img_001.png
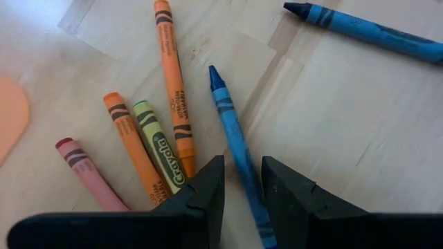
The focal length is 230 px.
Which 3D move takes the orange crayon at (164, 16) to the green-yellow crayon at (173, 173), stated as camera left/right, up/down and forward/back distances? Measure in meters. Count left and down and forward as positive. [-0.007, +0.079, -0.009]
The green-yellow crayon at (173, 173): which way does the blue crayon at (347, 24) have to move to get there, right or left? left
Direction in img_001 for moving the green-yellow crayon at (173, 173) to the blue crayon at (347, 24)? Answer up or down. up
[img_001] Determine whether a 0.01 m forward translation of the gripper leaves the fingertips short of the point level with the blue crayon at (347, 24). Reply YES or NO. YES
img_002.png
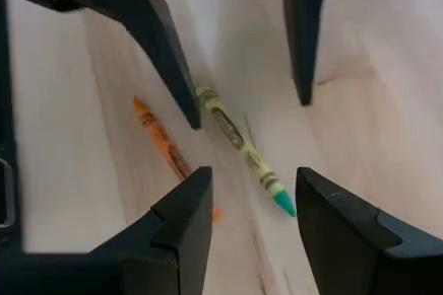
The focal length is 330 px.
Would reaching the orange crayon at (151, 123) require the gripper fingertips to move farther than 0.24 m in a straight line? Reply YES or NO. NO
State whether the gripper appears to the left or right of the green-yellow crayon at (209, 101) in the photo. right
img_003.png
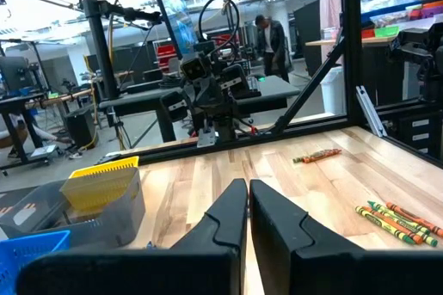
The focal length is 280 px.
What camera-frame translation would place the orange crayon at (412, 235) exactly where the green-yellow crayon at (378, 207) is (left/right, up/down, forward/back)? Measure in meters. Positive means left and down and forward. [+0.007, -0.019, +0.063]
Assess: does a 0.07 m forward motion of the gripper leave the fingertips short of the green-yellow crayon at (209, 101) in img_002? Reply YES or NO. YES
